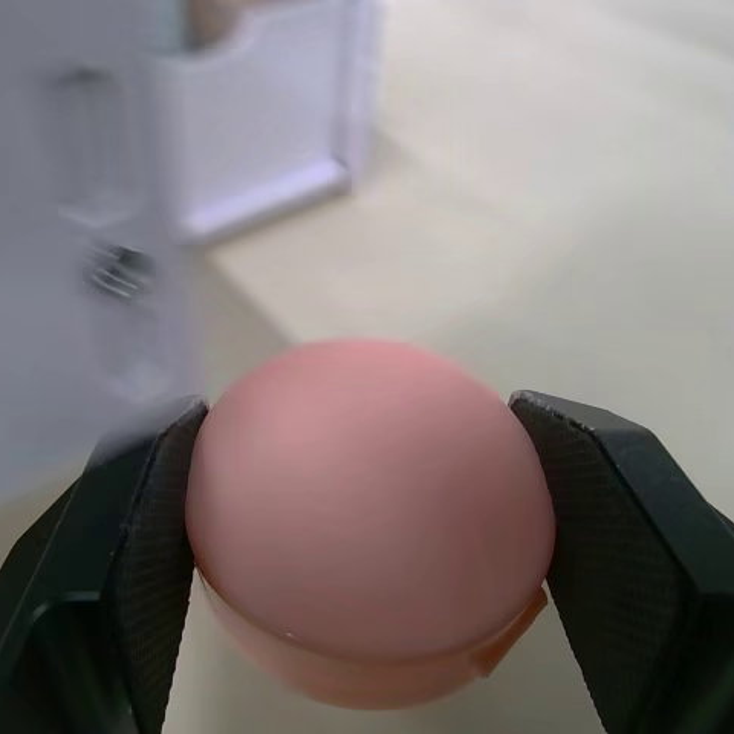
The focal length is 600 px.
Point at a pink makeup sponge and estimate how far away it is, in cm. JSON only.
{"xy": [373, 513], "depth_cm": 7.4}
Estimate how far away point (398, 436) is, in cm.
8.0
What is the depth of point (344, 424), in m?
0.082
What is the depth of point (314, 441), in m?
0.080
